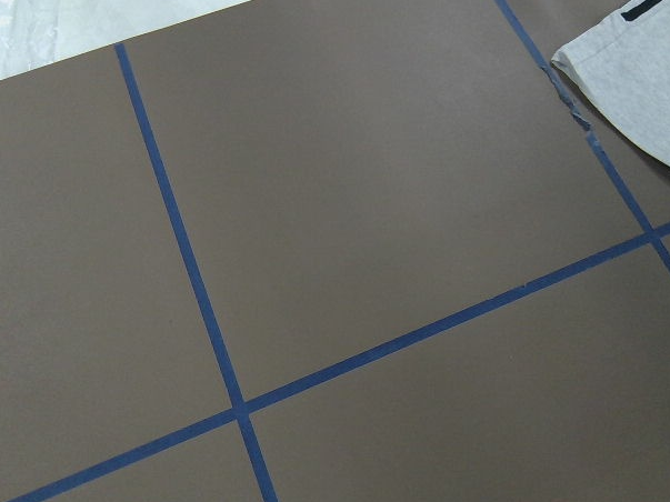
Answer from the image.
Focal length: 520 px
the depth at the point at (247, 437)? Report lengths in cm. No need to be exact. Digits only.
42
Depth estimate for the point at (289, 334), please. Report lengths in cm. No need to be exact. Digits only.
45
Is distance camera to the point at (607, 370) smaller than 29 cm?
No.
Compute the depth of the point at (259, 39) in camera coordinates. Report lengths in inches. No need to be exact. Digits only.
22
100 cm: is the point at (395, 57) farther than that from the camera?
No.
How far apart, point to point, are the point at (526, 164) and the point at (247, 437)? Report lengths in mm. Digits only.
358
